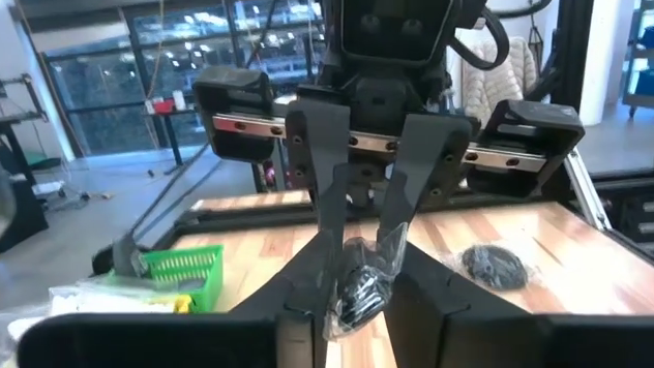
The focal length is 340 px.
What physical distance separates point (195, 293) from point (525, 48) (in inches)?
113.15

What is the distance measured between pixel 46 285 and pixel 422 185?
2.763 m

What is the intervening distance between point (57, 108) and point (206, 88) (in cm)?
559.2

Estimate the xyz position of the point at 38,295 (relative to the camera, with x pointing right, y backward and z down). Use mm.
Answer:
(-1767, -2034, 683)

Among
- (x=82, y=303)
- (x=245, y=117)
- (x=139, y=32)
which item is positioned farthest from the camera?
(x=139, y=32)

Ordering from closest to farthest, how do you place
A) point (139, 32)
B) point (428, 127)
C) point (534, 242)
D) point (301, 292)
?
point (301, 292)
point (428, 127)
point (534, 242)
point (139, 32)

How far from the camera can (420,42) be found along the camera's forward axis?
155 millimetres

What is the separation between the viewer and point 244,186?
3.222m

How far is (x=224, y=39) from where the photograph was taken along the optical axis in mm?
4242

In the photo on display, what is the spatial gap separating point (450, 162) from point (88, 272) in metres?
2.706

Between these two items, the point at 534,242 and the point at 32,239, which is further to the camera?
the point at 32,239

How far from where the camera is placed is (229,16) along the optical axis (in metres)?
4.168

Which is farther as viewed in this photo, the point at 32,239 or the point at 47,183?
the point at 47,183

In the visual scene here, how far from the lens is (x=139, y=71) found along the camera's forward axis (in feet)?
14.272

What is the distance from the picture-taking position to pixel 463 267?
1.526 ft

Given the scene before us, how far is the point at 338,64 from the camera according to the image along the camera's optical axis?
0.168 m

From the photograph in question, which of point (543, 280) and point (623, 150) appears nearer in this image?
point (543, 280)

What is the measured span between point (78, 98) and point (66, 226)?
2.289 metres

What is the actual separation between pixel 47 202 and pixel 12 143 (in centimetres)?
65.1

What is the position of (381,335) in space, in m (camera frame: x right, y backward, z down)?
(0.061, -0.372, 0.169)

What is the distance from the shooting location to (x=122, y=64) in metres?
4.316

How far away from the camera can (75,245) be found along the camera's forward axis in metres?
2.613

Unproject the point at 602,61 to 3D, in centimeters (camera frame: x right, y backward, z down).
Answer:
(294.3, -352.9, -130.7)
